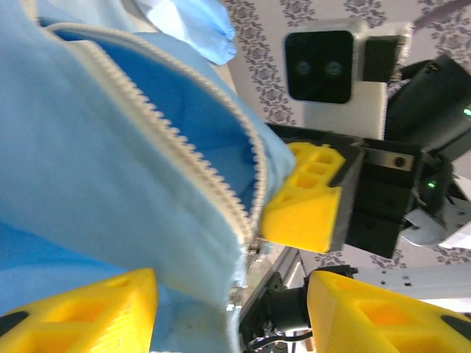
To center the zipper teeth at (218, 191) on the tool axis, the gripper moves 0.5 cm left and 2.9 cm up.
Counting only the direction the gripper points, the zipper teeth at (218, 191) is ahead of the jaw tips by 1.0 cm.
